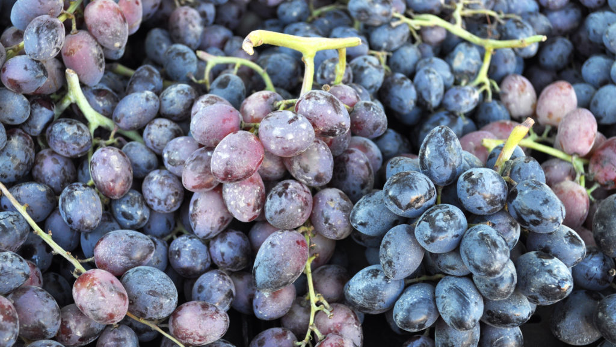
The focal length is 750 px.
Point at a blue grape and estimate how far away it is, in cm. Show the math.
Location: (373, 290)
Edges: (344, 291), (403, 288)
Size in the image = sqrt((403 - 344)^2 + (291 - 288)^2) = 59 px
Real size: about 2.0 cm
Distance = focal length * real size / size in the image = 750 * 2.0 / 59 = 25.4 cm
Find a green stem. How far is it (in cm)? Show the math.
Location: (466, 34)
Edges: (393, 15), (546, 39)
Size in the image = sqrt((546 - 393)^2 + (39 - 15)^2) = 155 px
Real size: about 7.0 cm
Distance = focal length * real size / size in the image = 750 * 7.0 / 155 = 33.9 cm
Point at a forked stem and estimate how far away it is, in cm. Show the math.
Location: (302, 47)
Edges: (244, 39), (344, 58)
Size in the image = sqrt((344 - 244)^2 + (58 - 39)^2) = 102 px
Real size: about 3.8 cm
Distance = focal length * real size / size in the image = 750 * 3.8 / 102 = 27.9 cm
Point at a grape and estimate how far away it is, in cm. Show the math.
Location: (123, 251)
Edges: (94, 256), (170, 250)
Size in the image = sqrt((170 - 94)^2 + (256 - 250)^2) = 76 px
Real size: about 2.6 cm
Distance = focal length * real size / size in the image = 750 * 2.6 / 76 = 25.7 cm
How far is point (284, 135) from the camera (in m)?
0.253
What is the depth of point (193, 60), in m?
0.322
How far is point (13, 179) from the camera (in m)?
0.274
